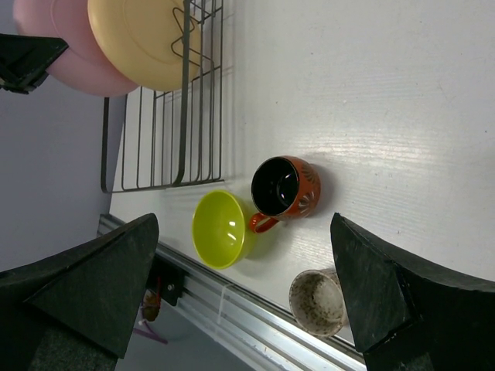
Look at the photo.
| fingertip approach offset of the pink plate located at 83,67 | 329 millimeters. |
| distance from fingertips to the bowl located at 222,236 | 325 millimeters. |
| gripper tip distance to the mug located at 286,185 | 261 millimeters. |
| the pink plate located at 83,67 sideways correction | Left 247 millimeters. |
